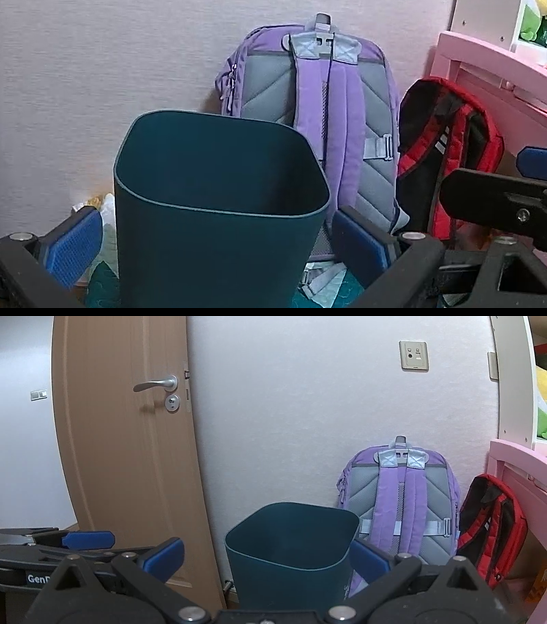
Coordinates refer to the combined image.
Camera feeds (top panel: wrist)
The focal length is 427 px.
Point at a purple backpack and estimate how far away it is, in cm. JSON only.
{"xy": [326, 96], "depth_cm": 72.3}
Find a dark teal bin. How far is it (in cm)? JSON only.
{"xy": [216, 220], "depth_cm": 36.6}
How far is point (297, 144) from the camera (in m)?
0.548
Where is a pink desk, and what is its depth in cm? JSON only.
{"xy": [522, 84], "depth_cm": 58.7}
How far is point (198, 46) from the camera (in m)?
0.794
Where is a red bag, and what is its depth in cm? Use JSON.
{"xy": [443, 147], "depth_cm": 74.8}
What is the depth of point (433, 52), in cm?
87.0
